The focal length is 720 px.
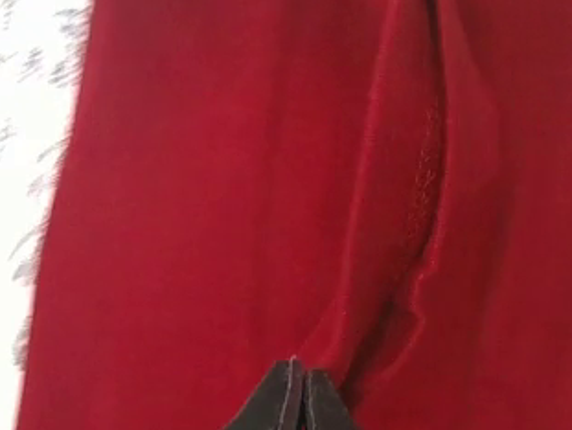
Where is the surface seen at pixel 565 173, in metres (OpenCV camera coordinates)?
(0.087, -0.013, 0.225)

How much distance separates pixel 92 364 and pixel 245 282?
6.4cm

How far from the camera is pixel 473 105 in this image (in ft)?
0.769

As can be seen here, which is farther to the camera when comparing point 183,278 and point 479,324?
point 183,278

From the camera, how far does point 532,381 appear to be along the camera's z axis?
0.706 ft

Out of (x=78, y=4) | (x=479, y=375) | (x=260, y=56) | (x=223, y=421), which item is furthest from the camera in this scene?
(x=78, y=4)

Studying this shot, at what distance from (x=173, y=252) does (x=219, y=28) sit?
0.084 m

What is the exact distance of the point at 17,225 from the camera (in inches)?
11.26

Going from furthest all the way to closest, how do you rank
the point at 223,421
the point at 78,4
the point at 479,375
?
1. the point at 78,4
2. the point at 223,421
3. the point at 479,375

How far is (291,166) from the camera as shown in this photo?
254 mm

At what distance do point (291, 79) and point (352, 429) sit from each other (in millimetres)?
177

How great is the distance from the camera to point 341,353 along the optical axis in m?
0.227

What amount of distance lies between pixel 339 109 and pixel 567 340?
107mm

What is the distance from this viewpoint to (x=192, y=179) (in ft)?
0.864

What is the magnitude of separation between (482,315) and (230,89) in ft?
0.393

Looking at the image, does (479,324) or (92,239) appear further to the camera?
(92,239)

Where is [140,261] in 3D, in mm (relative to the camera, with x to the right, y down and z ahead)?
(-52, 17, 262)

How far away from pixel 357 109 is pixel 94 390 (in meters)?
0.135

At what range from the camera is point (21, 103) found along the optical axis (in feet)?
0.971

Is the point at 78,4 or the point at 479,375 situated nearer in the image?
the point at 479,375

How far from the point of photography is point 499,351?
218 mm

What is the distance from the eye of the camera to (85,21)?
293mm

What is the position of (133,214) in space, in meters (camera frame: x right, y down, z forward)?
(-0.056, 0.000, 0.267)
